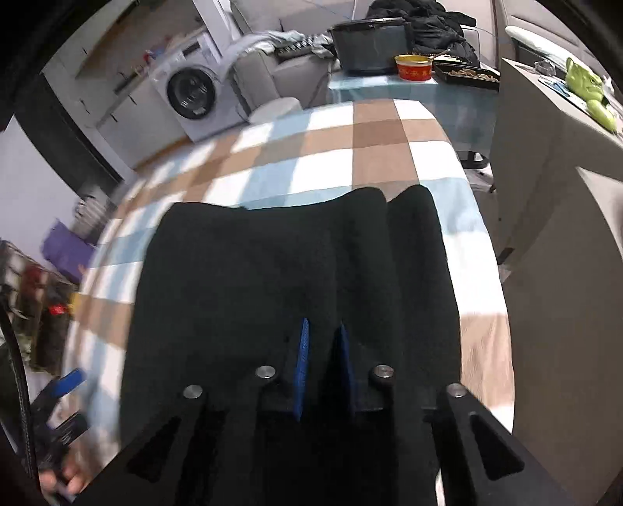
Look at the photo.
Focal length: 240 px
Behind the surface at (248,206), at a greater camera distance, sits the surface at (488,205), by 42.7 centimetres.
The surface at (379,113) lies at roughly 28.9 centimetres from the camera.
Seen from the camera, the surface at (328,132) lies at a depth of 29.2 centimetres.
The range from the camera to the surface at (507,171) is 48.0 centimetres.
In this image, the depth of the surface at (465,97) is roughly 52.3 centimetres.
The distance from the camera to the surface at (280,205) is 23.9 centimetres.
